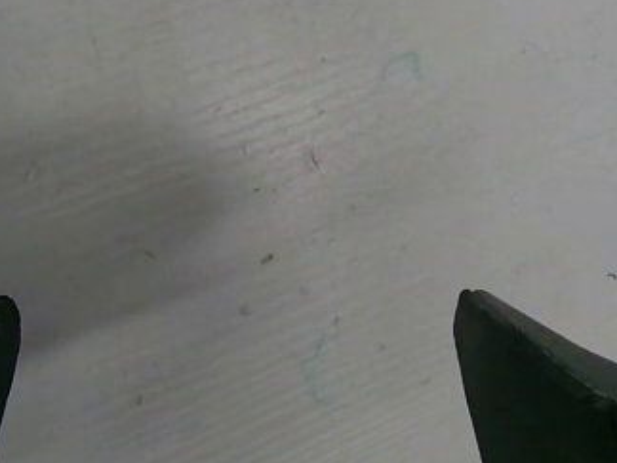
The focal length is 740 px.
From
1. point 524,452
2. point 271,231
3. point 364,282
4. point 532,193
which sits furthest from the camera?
point 532,193

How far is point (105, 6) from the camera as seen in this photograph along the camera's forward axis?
16.1 centimetres

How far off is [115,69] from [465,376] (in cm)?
10.1

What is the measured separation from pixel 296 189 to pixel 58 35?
2.87 inches

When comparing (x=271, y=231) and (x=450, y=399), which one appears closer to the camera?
(x=271, y=231)

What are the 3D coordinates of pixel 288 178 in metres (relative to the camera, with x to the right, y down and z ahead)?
(-0.005, -0.014, 0.197)

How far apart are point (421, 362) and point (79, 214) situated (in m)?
0.121

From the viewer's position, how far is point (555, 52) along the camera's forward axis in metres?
0.229

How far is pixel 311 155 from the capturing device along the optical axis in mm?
198

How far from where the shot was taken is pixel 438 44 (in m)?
0.207

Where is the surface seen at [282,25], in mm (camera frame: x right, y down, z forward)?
(-6, -52, 183)

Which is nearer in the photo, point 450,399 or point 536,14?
point 536,14

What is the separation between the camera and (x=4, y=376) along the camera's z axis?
14.0cm

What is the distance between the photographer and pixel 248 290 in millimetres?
201

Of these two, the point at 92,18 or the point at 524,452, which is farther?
the point at 92,18

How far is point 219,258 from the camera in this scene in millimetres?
194

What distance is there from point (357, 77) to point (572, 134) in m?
0.086

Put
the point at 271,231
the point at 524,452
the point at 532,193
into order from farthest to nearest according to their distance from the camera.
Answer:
the point at 532,193 > the point at 271,231 > the point at 524,452

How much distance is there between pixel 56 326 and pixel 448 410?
135mm

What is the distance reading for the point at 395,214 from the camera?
0.713 ft

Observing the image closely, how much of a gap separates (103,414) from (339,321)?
0.071 meters

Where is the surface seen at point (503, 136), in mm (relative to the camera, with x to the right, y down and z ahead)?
(60, -29, 229)

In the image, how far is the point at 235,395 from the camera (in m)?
0.210
